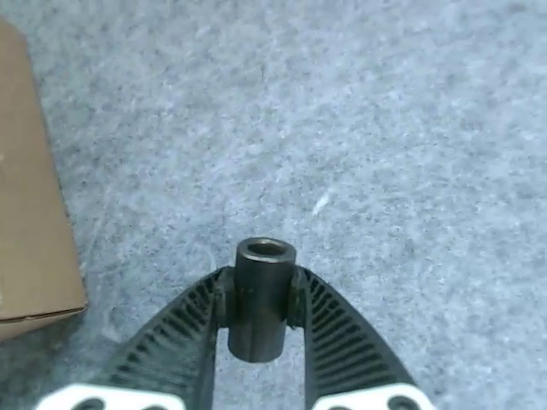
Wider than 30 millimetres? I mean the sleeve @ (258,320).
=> No.
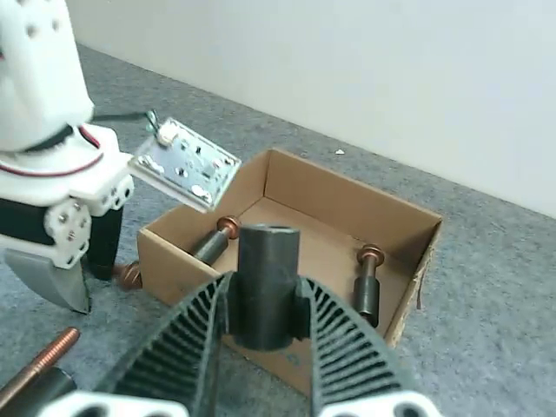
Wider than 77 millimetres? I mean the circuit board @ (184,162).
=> No.
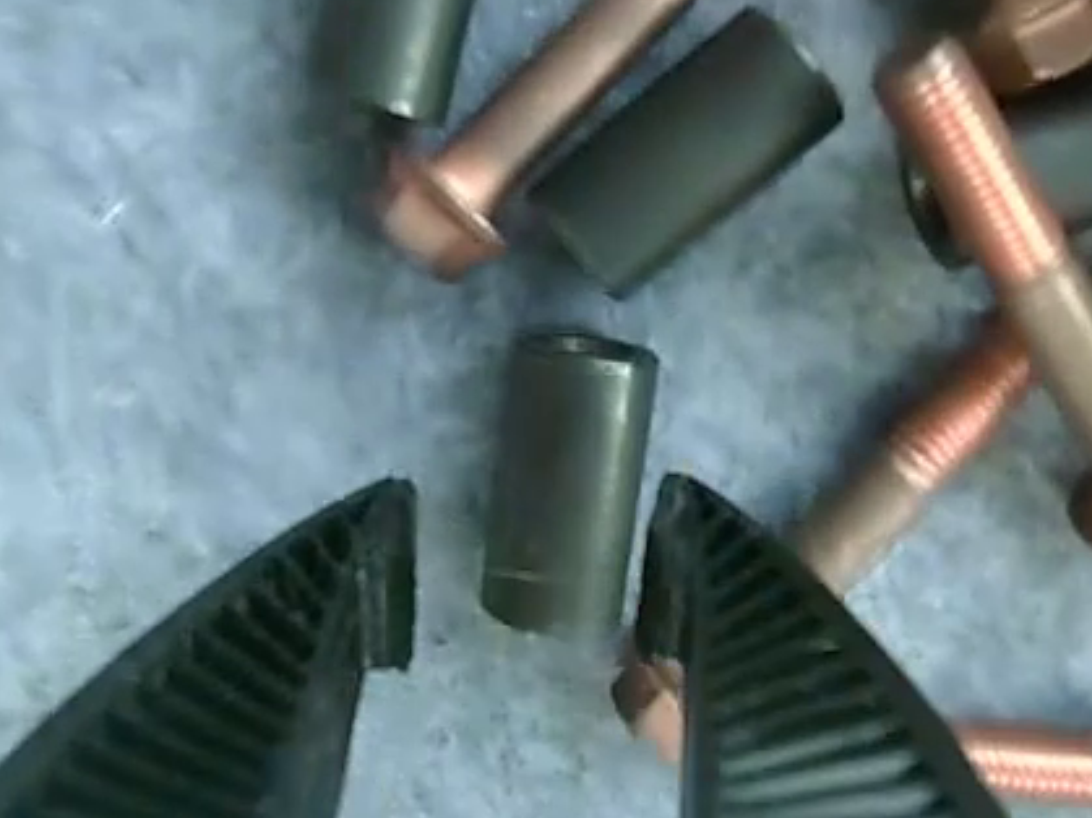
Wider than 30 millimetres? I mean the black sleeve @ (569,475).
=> No.
